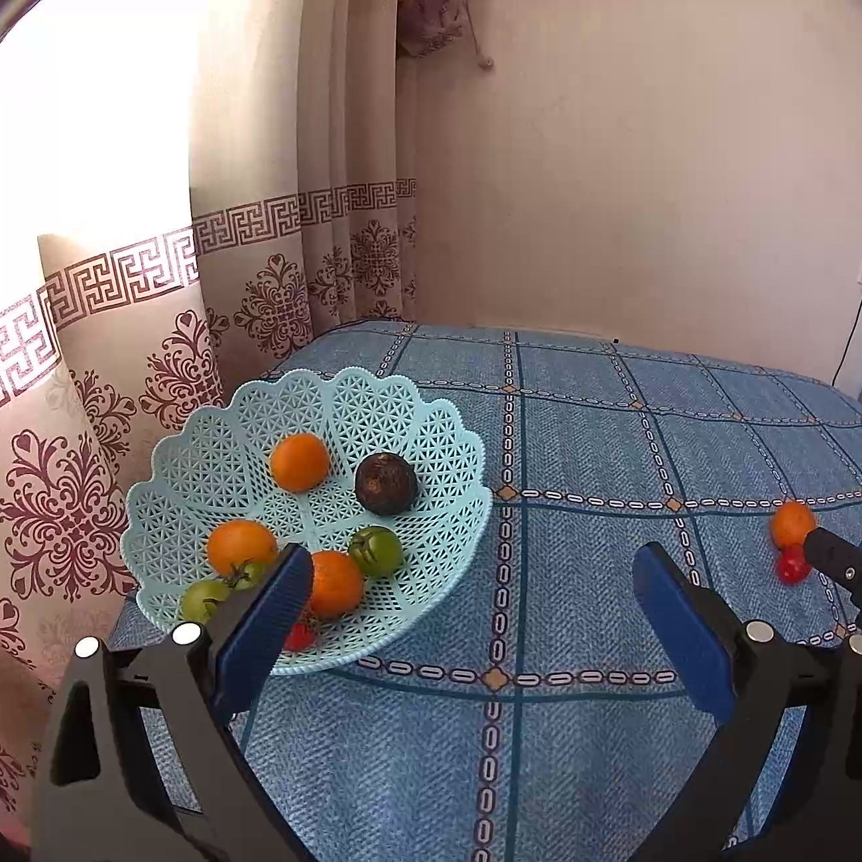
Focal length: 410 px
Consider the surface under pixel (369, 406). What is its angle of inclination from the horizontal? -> approx. 57 deg
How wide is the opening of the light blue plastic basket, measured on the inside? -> approx. 8.1 in
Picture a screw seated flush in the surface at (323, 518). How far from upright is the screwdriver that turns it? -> approx. 1 deg
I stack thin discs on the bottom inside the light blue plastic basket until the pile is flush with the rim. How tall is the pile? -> approx. 2.0 in
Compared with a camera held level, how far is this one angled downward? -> approx. 38 deg
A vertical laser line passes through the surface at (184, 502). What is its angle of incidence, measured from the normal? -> approx. 49 deg
